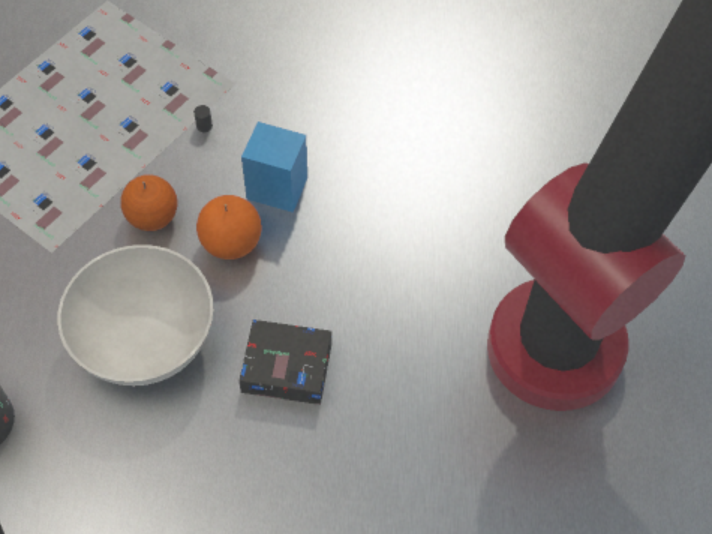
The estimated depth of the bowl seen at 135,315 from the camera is 112.2 centimetres.
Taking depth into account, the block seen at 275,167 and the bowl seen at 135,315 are 21.0 centimetres apart.
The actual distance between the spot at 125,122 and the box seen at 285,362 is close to 37.2 centimetres.
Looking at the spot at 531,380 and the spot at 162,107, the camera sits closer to the spot at 531,380.
